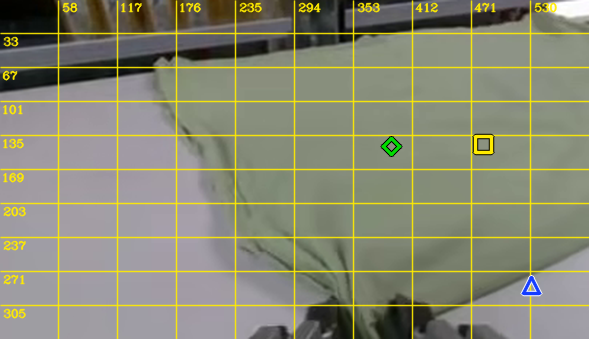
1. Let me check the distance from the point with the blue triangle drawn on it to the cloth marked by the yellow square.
0.119 m.
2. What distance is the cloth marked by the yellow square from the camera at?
0.326 m.
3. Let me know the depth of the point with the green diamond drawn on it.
0.330 m.
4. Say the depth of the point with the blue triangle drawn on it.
0.236 m.
